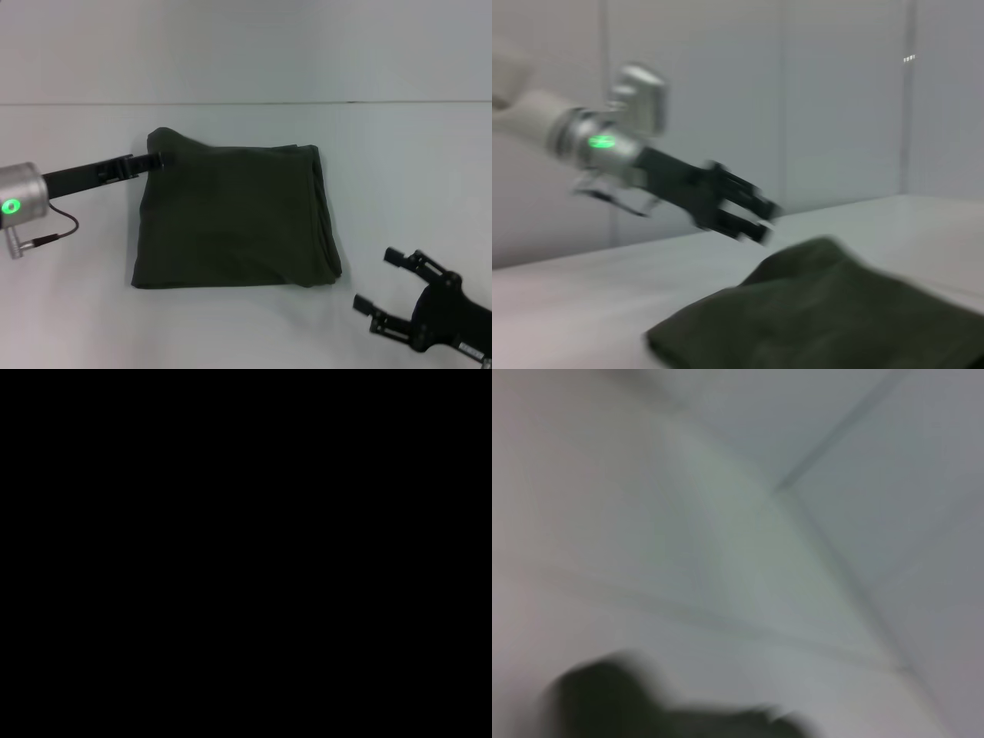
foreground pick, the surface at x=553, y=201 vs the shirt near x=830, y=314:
the shirt near x=830, y=314
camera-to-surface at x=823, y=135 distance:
114.5 centimeters
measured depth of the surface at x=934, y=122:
121.2 centimeters
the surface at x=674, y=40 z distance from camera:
90.8 centimeters
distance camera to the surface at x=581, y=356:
42.3 centimeters
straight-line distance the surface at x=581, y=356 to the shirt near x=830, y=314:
24.3 centimeters
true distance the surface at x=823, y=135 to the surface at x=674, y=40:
43.6 centimeters
